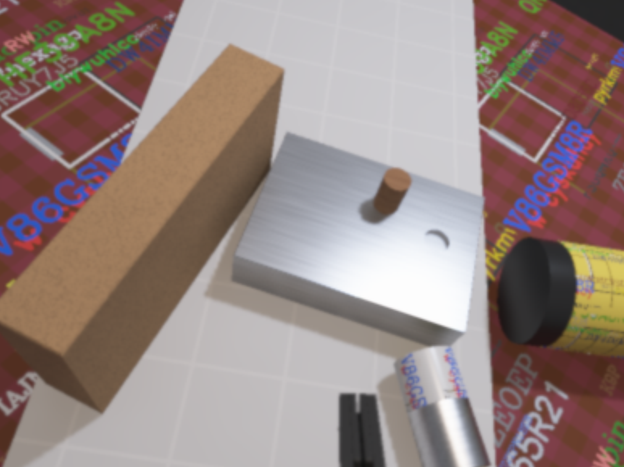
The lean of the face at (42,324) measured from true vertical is 90°.
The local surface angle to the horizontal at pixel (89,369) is 90°.
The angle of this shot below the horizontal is 57°.
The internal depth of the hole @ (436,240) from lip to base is 0.4 centimeters.
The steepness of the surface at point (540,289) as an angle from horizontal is 90°.
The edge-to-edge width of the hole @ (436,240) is 1.6 centimeters.
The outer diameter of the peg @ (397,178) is 1.6 centimeters.
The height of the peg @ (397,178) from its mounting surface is 2.5 centimeters.
